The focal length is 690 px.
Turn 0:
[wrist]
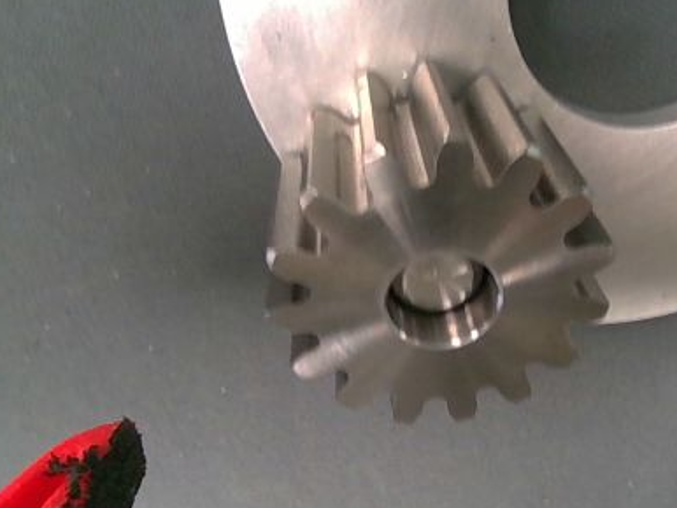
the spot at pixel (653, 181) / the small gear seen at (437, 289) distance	0.052 meters
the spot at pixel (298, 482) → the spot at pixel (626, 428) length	0.087 meters
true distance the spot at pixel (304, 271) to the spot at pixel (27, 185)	0.066 meters
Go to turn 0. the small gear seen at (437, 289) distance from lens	0.100 meters
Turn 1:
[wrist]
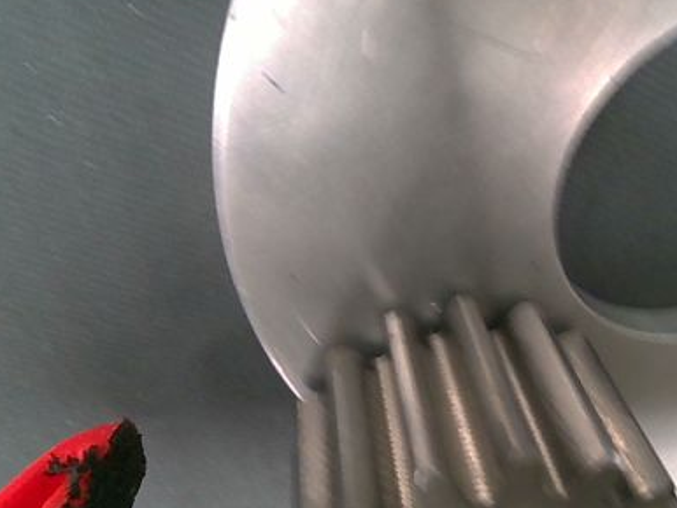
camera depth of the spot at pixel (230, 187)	0.086 meters
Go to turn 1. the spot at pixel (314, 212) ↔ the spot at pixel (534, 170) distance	0.029 meters
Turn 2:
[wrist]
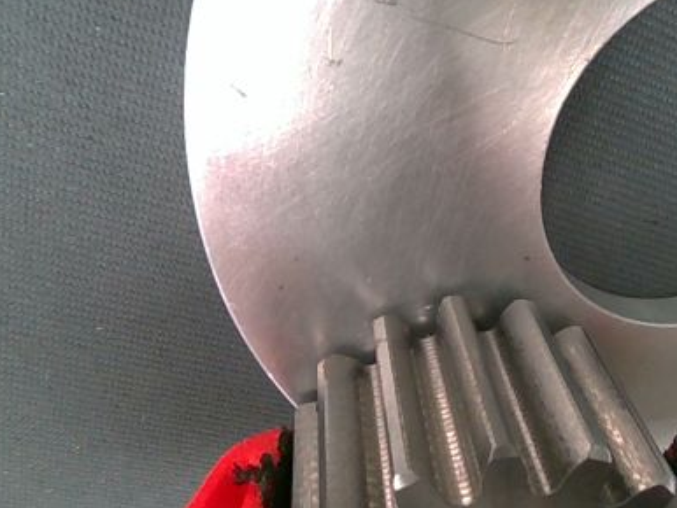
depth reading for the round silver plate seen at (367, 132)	0.082 meters
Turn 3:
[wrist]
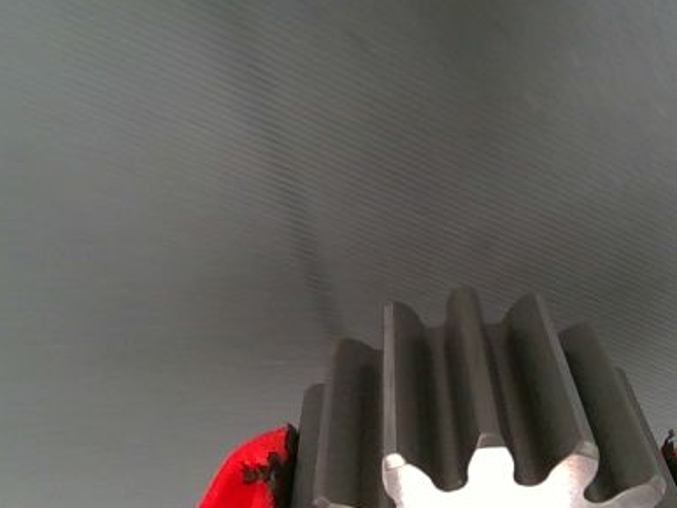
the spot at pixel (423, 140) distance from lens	0.120 meters
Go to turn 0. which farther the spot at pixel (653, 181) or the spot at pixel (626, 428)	the spot at pixel (626, 428)
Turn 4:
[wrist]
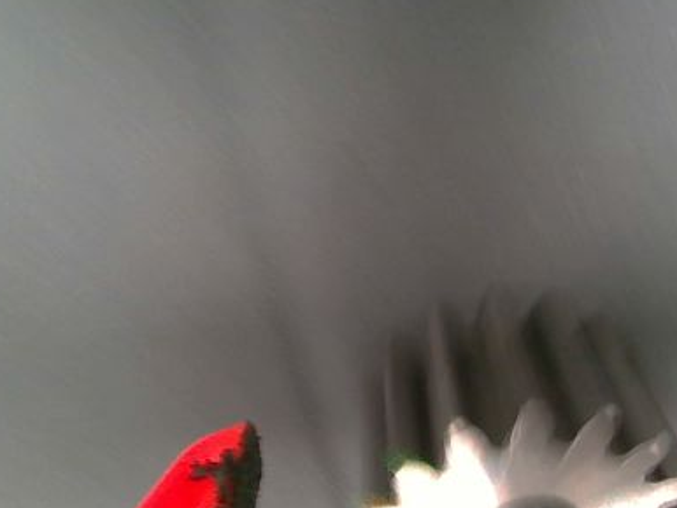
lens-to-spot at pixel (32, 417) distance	0.127 meters
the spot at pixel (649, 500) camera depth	0.094 meters
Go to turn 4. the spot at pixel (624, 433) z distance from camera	0.095 meters
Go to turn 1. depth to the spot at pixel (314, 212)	0.088 meters
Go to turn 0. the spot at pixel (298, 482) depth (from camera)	0.176 meters
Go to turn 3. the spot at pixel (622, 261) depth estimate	0.132 meters
